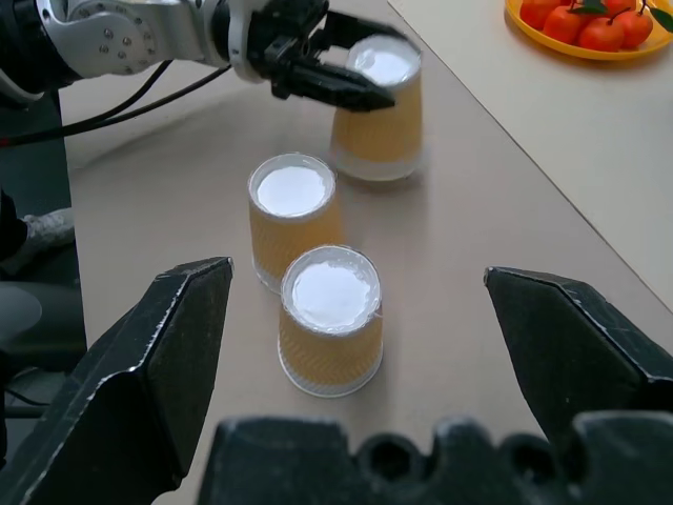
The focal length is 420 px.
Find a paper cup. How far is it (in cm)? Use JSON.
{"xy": [330, 330], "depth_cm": 20.4}
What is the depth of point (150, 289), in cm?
7.2
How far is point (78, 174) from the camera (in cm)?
36.5
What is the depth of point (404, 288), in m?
0.303
